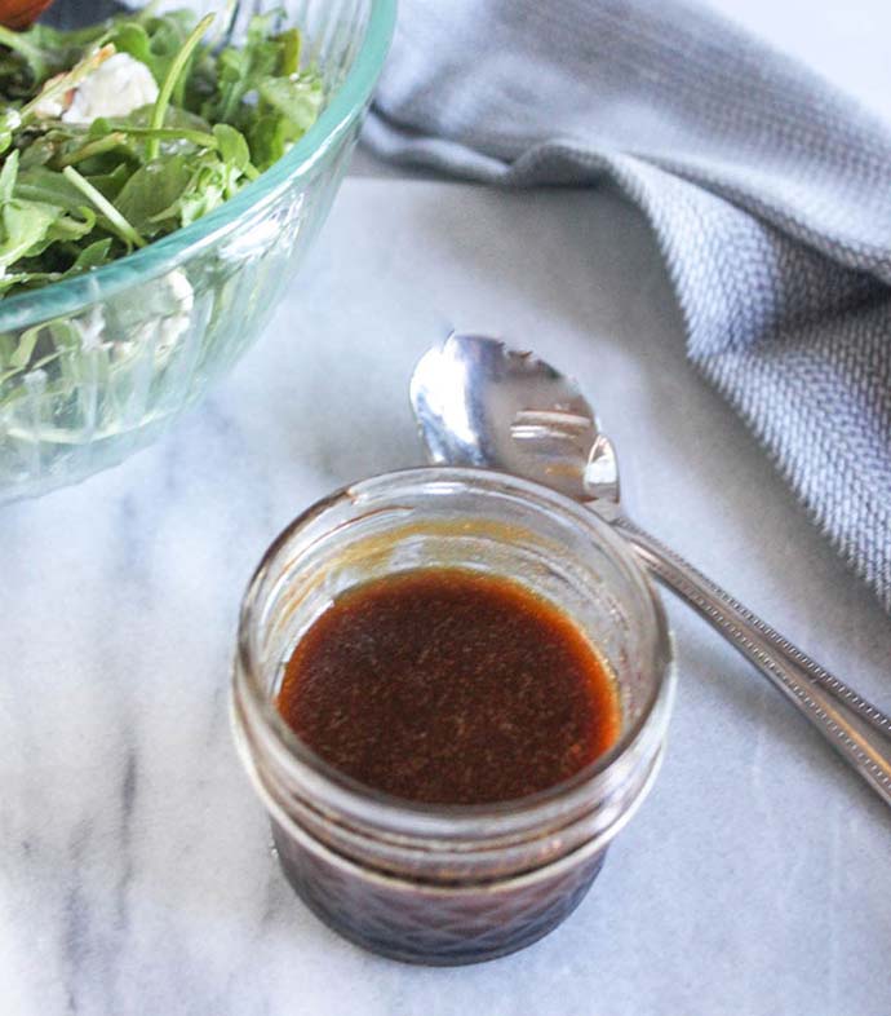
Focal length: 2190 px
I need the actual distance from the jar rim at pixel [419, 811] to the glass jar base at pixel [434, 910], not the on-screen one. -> ~2.9 centimeters
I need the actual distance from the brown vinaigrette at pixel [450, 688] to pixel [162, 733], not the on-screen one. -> ~6.5 centimeters
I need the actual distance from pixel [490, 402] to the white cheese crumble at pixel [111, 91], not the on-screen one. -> ~10.6 centimeters
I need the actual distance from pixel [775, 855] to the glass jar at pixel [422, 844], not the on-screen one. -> ~8.7 centimeters
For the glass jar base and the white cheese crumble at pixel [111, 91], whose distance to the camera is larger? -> The white cheese crumble is more distant.
